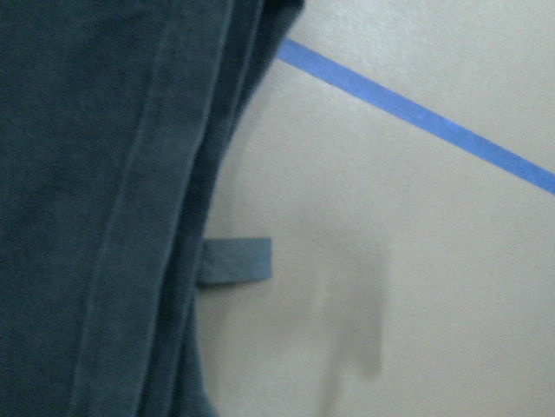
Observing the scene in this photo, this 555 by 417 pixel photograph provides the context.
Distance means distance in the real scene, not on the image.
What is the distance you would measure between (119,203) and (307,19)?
107 mm

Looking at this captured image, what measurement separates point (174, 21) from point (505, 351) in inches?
8.10

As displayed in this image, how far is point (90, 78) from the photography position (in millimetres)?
138

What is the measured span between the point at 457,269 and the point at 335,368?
73 millimetres

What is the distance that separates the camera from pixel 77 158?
135 mm

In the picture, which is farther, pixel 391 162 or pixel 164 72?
pixel 391 162

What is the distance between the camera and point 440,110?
0.610 ft

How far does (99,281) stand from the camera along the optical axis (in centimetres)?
13.2

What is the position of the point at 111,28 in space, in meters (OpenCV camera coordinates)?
(-0.059, -0.063, 0.140)

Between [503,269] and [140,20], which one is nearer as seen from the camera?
[140,20]

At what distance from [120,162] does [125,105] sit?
20 millimetres

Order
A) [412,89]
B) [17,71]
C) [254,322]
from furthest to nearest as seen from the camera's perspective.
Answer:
[412,89], [254,322], [17,71]

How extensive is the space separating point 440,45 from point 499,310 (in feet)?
0.423

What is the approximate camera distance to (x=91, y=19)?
13.8cm

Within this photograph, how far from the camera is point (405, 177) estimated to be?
0.180 m

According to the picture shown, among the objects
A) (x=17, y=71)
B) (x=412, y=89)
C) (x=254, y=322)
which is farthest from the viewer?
(x=412, y=89)

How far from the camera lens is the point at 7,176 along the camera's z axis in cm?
12.9

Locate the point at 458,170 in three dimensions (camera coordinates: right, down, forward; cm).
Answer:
(8.4, -1.7, 18.8)

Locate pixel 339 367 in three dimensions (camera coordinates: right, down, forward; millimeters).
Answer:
(26, 67, 169)

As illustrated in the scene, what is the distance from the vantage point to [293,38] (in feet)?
0.547

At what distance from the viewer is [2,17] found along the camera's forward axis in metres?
0.131

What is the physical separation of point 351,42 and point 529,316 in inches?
6.20
